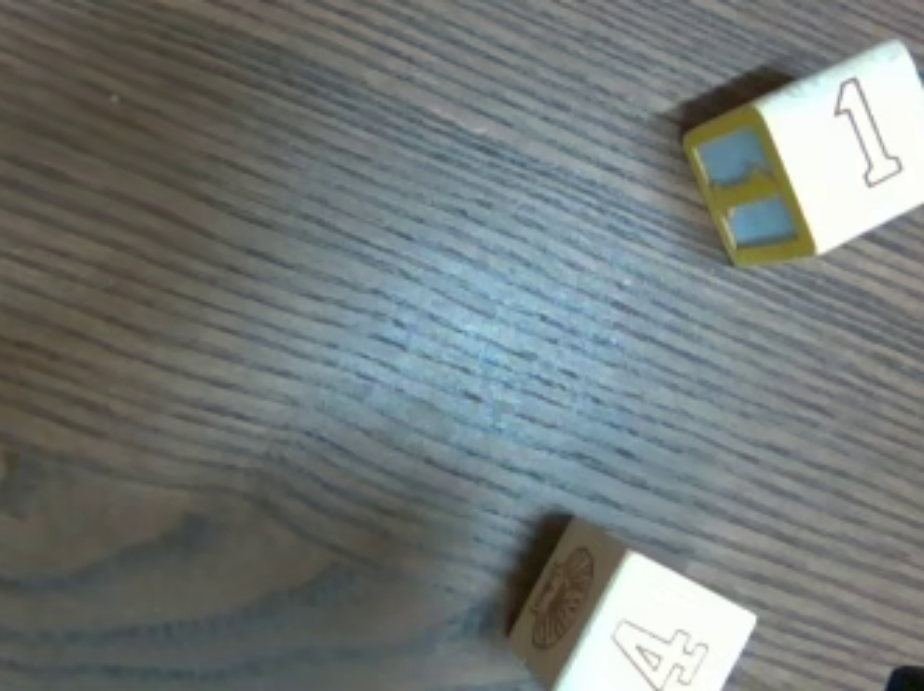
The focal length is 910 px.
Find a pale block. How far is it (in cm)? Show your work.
Position in the image: (631, 636)
Endpoints: (535, 591), (717, 690)
Apparent size = √((717 − 535)² + (690 − 591)²) = 207 px
Physical size ≈ 3.8 cm
Depth = focal length × physical size ÷ apparent size = 910 × 3.8 ÷ 207 = 16.7 cm
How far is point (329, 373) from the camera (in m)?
0.182
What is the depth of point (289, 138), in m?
0.177
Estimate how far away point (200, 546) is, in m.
0.180
